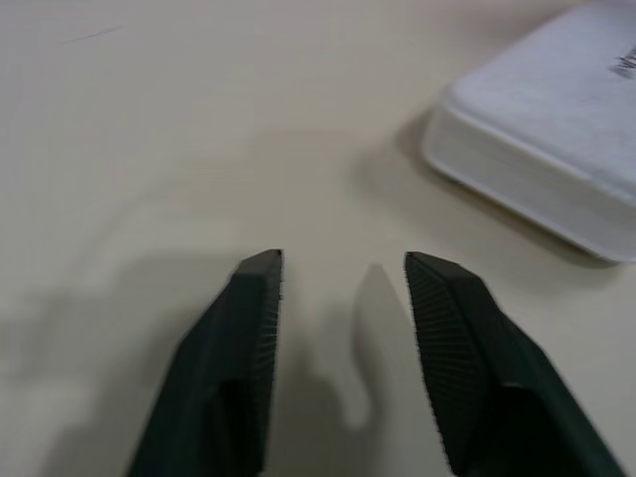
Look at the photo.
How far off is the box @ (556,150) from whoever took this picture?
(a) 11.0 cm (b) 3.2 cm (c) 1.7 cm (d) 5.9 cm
a
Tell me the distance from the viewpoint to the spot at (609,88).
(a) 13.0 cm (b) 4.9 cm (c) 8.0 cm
a
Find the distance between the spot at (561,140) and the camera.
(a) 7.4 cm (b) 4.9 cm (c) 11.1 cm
c
